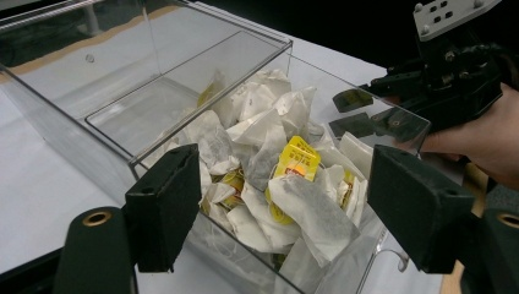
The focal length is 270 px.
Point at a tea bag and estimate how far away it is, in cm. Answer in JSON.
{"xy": [328, 229], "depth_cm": 14.8}
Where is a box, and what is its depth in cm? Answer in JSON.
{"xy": [107, 94], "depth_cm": 31.5}
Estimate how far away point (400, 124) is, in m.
0.188
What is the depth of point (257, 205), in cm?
17.0
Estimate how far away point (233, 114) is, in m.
0.206
